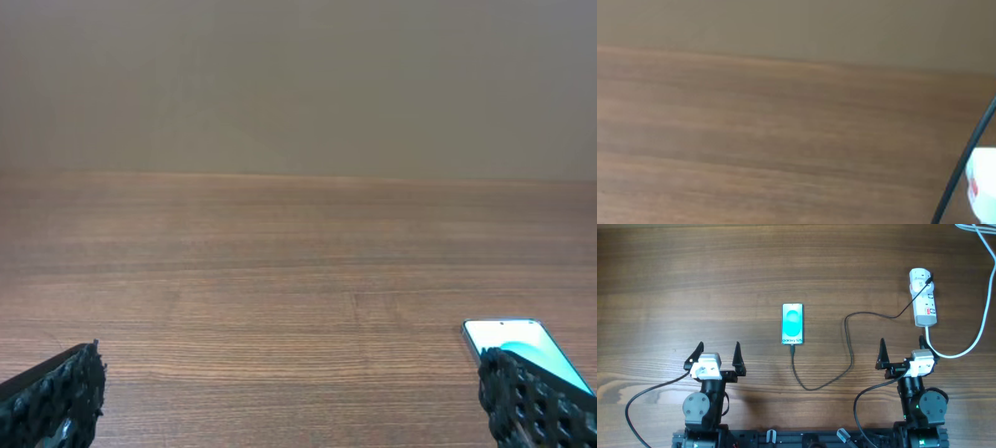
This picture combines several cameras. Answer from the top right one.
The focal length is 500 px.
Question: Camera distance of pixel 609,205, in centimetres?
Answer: The camera is 39.3 cm from pixel 609,205.

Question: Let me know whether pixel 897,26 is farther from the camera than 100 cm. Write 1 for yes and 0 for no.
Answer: 0

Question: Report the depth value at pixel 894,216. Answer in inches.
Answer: Maybe 15.4 in.

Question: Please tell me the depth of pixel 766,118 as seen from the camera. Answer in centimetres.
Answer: 51.6 cm, roughly.

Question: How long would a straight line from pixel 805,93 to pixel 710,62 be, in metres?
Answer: Around 0.142 m, point to point.

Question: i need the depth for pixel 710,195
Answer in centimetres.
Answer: Pixel 710,195 sits about 40.6 cm away.

